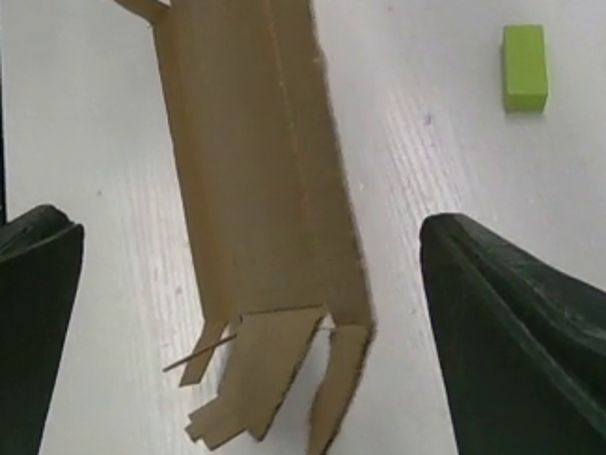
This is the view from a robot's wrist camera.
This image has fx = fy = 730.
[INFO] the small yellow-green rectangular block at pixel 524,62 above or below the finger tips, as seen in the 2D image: above
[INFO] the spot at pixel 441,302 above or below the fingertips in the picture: below
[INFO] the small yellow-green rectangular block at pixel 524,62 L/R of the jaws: right
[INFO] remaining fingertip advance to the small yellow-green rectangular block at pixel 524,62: 25 cm
